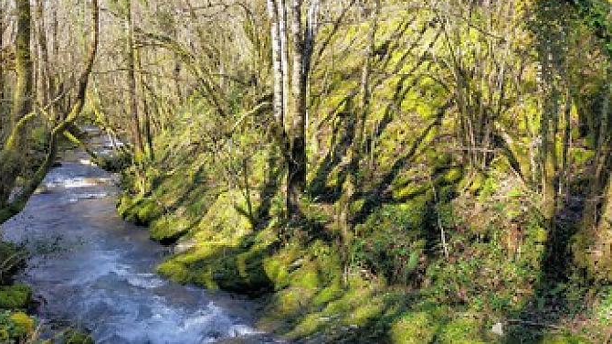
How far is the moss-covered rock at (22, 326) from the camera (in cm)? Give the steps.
Opposite edges: (22, 312), (22, 336)
True size: about 27.8 cm
Apparent size = 336 - 312 = 24 px
Focal length: about 590 px
Distance = focal length * true size / apparent size = 590 * 27.8 / 24 = 683.4 cm
